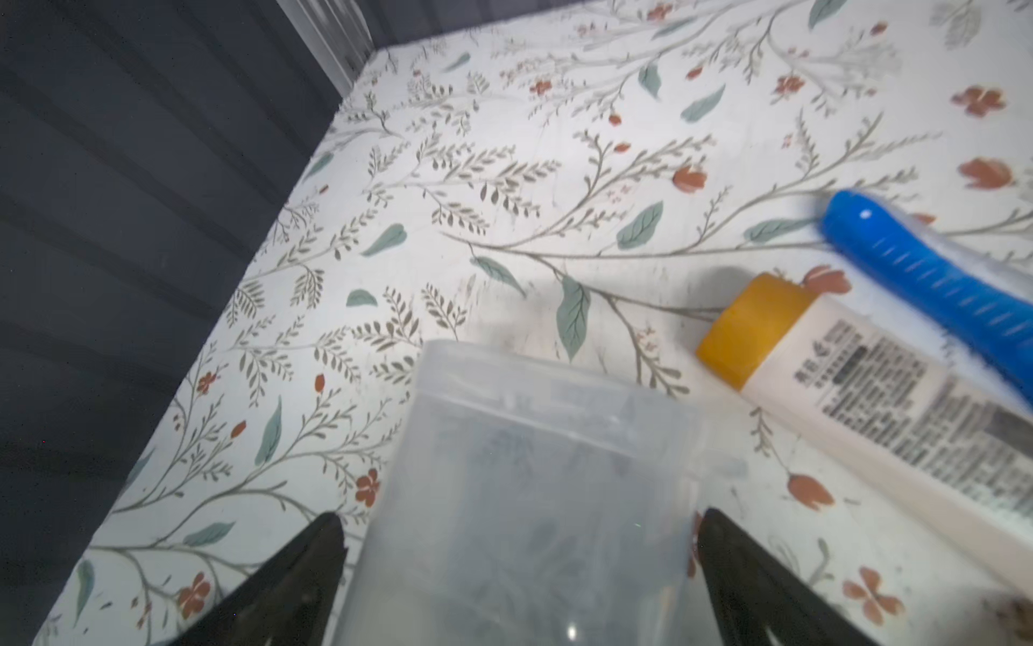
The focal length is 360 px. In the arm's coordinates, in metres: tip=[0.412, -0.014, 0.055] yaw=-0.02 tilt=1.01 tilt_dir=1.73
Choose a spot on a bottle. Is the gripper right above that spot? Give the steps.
Bottle: pixel (934, 442)
Spot straight below the gripper: (546, 532)
Offset right in the picture ~ 0.109 m
Offset up in the picture ~ 0.018 m
Picture right, in the arm's axes = (cos(yaw), sin(yaw)) = (cos(-0.02), sin(-0.02)) = (1.000, -0.020)
Picture up, in the arm's axes = (-sin(yaw), cos(yaw)) = (0.020, 1.000)
Move = offset right * picture right + offset up * picture up = 0.109 * (1.000, -0.020) + 0.018 * (0.020, 1.000) = (0.109, 0.016) m
Target = tip + move = (0.412, -0.014) + (0.109, 0.016) = (0.521, 0.002) m
Distance to move = sqrt(0.109**2 + 0.016**2) = 0.110 m
Lined up (within 0.02 m)? 0.110 >= 0.02, so no
